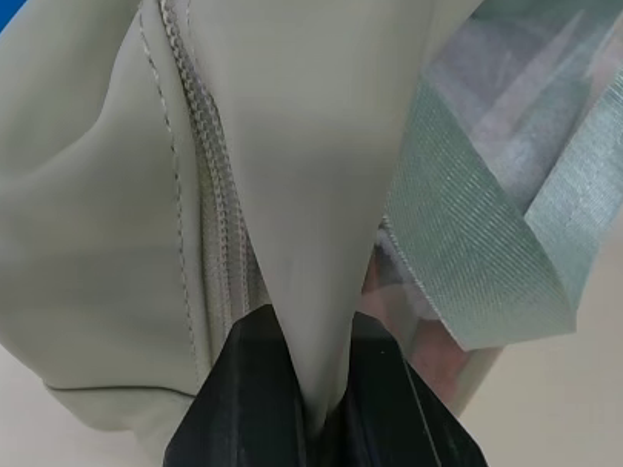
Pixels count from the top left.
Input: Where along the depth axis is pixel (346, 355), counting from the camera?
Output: 2.7 in
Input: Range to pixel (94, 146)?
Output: 3.6 in
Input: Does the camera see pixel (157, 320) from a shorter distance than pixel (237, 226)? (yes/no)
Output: no
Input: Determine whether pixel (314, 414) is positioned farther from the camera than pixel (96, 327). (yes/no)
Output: no
